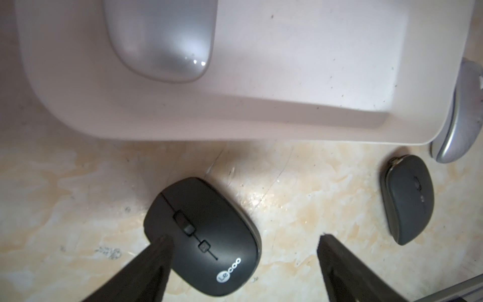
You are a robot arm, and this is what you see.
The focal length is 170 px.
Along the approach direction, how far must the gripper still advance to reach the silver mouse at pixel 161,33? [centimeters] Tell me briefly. Still 4.5 cm.
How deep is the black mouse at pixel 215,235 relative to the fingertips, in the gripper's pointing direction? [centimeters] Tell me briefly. 1.7 cm along the approach axis.
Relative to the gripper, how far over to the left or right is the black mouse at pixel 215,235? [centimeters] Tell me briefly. That's 1.9 cm left.
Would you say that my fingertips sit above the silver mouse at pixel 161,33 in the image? No.
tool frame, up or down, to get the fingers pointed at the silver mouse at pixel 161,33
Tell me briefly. Go up.
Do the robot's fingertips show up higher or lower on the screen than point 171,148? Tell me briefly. The robot's fingertips are lower in the 2D image.
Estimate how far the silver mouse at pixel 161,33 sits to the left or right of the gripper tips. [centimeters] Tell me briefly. Around 4.4 cm left.
